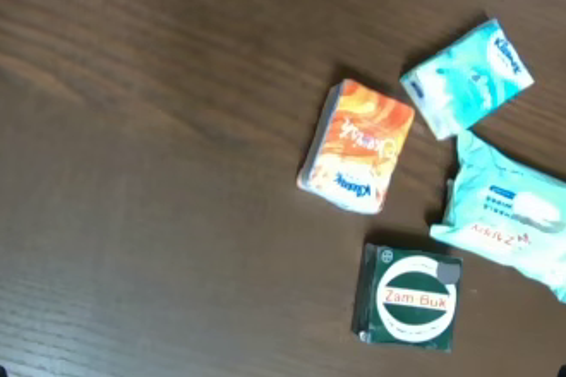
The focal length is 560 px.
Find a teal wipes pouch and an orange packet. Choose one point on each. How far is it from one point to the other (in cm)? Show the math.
Teal wipes pouch: pixel (520, 218), depth: about 36.9 cm
Orange packet: pixel (364, 124), depth: about 35.1 cm
Difference across the image: about 12.3 cm
Depth difference = 36.9 - 35.1 = 1.8 cm
Total distance = sqrt(difference across the image^2 + depth difference^2) = sqrt(12.3^2 + 1.8^2) = 12.4 cm
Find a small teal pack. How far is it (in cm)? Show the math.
Pixel: (460, 86)
Opposite edges: (421, 111), (514, 50)
Size in pixels = sqrt((514 - 421)^2 + (111 - 50)^2) = 111 px
True size: about 7.6 cm
Distance = focal length * true size / size in pixels = 560 * 7.6 / 111 = 38.3 cm
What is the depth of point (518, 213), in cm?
36.9
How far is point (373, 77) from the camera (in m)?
0.384
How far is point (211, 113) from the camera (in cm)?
35.9
